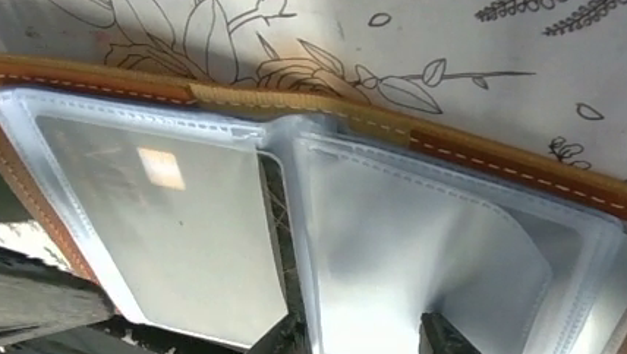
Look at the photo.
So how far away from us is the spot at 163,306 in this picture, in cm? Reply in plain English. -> The camera is separated from the spot at 163,306 by 19.1cm.
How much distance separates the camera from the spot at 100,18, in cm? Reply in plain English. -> The depth of the spot at 100,18 is 14.2cm.
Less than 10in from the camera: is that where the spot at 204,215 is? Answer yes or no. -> Yes
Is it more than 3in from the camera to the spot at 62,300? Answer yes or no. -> Yes
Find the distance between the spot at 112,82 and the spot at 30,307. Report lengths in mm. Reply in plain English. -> The spot at 112,82 and the spot at 30,307 sit about 64mm from each other.
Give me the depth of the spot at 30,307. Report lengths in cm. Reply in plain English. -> The depth of the spot at 30,307 is 16.1cm.
